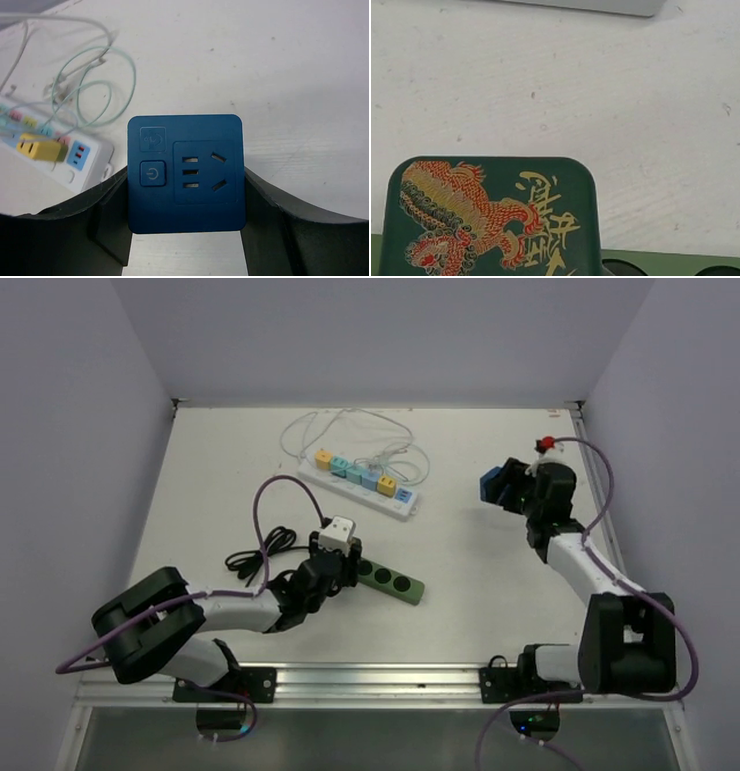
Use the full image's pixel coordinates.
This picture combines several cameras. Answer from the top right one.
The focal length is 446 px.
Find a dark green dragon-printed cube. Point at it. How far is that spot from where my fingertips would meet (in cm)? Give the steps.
Where the fingertips would meet: at (498, 272), depth ≈ 14.8 cm
Dark green dragon-printed cube: at (486, 224), depth ≈ 11.4 cm
Forward = object depth - fingertip depth = 11.4 - 14.8 = -3.4 cm
Right of the fingertips ≈ -0.1 cm
Down from the fingertips ≈ -1.8 cm
Total distance = sqrt(forward^2 + right^2 + down^2) = sqrt((-3.4)^2 + (-0.1)^2 + (-1.8)^2) = 3.8 cm
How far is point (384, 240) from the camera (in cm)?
11.3
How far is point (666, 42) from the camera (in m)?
0.240
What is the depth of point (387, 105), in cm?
21.9
